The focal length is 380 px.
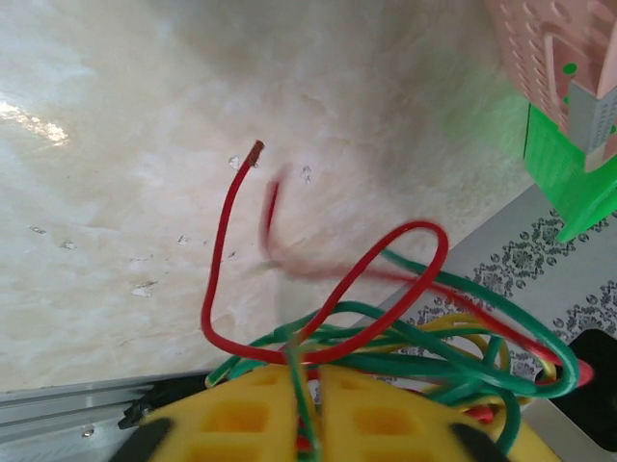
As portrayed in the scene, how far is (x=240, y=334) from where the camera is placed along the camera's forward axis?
36.7cm

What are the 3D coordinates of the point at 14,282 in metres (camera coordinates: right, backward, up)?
(-0.123, -0.161, -0.021)

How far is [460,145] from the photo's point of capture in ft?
1.02

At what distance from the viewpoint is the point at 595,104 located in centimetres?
13.8

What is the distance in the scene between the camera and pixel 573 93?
0.506ft

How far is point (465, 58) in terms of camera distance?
218 mm

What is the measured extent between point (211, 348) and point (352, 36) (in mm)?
293

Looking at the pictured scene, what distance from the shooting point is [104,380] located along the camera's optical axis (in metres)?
0.28

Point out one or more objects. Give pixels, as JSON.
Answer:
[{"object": "cables", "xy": [386, 332]}]

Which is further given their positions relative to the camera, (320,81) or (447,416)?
(320,81)

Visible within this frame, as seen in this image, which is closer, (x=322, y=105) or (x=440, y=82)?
(x=322, y=105)

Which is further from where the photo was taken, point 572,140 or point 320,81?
point 572,140

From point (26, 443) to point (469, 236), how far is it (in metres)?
0.65

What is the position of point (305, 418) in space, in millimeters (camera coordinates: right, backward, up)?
(1, -67, -33)

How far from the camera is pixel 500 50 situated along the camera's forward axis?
23.2 cm

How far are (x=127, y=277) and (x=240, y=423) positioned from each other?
0.535 ft

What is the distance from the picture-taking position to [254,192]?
0.677ft

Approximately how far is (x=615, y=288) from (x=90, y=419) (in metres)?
0.70
